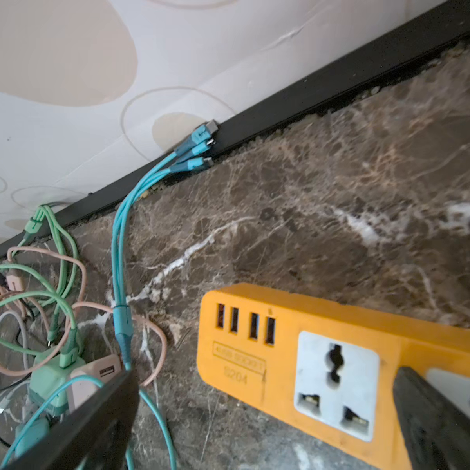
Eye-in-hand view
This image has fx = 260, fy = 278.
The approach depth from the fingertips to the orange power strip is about 2.1 centimetres.
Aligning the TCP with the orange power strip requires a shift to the right.
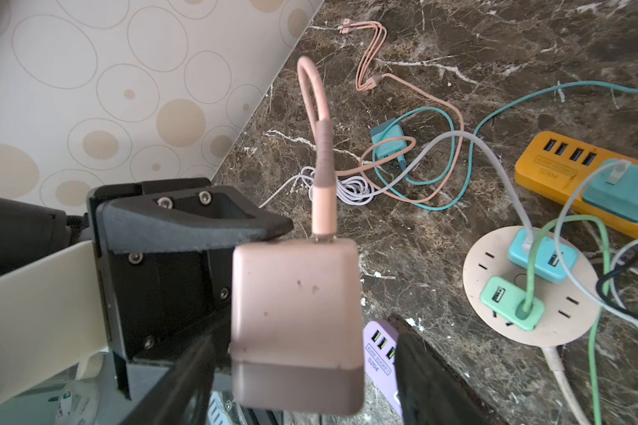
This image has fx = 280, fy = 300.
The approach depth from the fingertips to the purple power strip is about 15.2 centimetres.
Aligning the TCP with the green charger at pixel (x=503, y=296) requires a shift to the right.
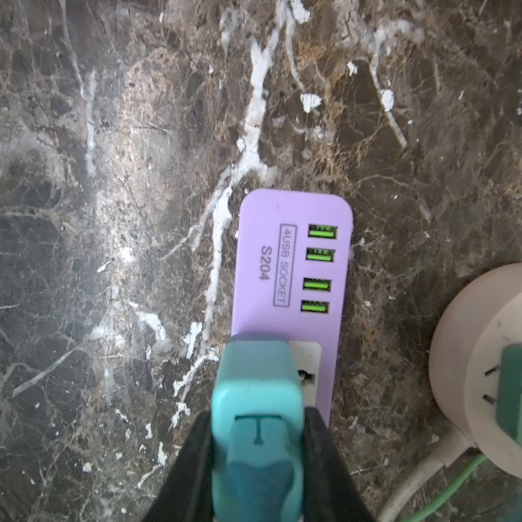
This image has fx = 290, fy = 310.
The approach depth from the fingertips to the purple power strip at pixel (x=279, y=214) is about 5.5 centimetres.
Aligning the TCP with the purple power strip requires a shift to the right.
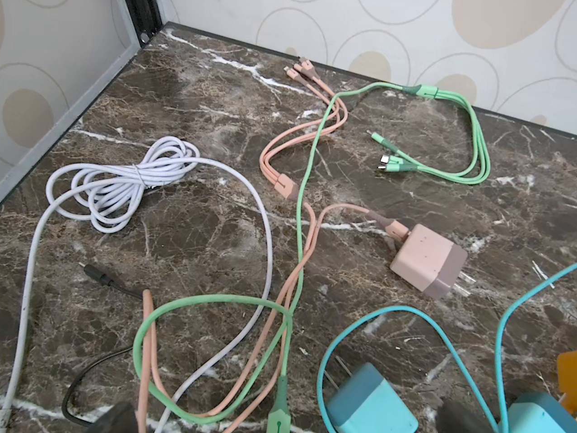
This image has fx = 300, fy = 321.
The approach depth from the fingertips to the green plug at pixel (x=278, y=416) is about 6.9 centimetres.
